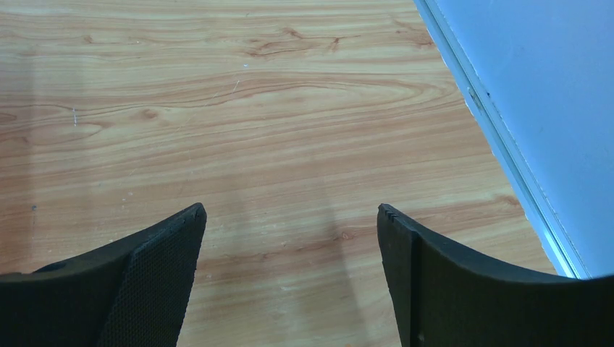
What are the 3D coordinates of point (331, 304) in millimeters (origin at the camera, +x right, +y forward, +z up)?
(16, 186, -80)

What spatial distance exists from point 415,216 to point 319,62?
0.488ft

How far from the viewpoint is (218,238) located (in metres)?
0.191

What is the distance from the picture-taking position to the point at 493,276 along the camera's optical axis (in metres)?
0.064

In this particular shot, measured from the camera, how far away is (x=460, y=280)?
0.234 feet

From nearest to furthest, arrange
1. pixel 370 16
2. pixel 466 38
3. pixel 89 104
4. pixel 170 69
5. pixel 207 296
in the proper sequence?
pixel 207 296 → pixel 89 104 → pixel 170 69 → pixel 370 16 → pixel 466 38

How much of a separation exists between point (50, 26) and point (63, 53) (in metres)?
0.029

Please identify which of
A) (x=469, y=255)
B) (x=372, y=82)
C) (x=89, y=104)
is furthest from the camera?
(x=372, y=82)

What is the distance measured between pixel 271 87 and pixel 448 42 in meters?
0.247

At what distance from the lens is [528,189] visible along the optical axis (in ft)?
1.006

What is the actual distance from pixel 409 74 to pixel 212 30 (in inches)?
6.90

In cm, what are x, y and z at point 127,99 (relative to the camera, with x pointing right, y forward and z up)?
(-12.5, 22.0, 5.1)

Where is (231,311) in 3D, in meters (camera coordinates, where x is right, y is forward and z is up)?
(-0.041, 0.175, -0.079)

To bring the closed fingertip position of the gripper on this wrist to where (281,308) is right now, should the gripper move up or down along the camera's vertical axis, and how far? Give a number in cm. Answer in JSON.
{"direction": "down", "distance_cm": 6.0}

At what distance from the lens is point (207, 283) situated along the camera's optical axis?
0.179 m

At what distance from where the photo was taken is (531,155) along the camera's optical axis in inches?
12.31

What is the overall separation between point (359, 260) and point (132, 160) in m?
0.161

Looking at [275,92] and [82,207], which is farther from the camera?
[275,92]

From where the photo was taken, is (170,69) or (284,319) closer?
(284,319)

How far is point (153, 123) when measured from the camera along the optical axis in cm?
21.5

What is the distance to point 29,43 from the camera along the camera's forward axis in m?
0.225

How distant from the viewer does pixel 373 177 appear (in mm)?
228

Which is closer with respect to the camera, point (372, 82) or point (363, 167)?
point (363, 167)

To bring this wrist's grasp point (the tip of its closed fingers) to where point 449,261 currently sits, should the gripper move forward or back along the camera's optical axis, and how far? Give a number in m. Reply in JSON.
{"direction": "back", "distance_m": 0.068}

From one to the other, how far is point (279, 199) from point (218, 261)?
0.055 metres

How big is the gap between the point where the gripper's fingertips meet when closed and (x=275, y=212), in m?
0.057

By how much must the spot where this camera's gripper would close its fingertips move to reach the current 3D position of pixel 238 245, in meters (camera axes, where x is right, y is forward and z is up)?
(-0.034, 0.042, -0.026)
